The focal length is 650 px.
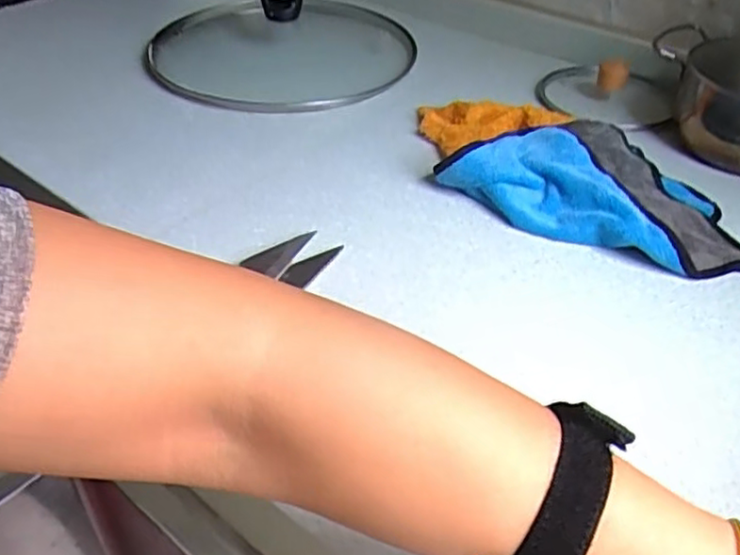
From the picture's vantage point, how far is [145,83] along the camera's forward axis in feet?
2.494

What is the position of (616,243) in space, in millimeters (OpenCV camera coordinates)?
(197, -27, 526)

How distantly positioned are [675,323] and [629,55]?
410 mm

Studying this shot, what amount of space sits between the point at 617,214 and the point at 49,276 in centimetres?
45.6

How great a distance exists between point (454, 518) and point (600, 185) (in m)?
0.407

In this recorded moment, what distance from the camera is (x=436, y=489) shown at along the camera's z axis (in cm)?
20.2

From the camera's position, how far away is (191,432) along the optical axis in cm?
19.2

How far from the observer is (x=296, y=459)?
199 mm

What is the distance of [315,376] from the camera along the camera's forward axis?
0.632ft

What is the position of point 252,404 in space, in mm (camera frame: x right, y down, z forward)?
(-34, 37, 190)

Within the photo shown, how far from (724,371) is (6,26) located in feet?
3.054

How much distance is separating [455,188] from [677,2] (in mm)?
382

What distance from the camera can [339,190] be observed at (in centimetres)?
59.6

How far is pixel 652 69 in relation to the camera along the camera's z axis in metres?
0.750

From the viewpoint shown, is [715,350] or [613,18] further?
[613,18]

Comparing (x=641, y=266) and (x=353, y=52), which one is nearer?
(x=641, y=266)

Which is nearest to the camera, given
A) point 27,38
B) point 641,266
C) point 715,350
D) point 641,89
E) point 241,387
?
point 241,387

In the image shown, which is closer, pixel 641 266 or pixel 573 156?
pixel 641 266

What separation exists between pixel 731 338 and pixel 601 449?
30.5 centimetres

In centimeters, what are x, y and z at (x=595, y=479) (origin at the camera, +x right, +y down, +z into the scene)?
(7.4, 6.6, 21.6)

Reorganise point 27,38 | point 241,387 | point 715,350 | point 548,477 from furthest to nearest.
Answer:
point 27,38
point 715,350
point 548,477
point 241,387

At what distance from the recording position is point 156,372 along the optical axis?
17.6 centimetres

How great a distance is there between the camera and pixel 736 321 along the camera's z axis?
1.579 feet
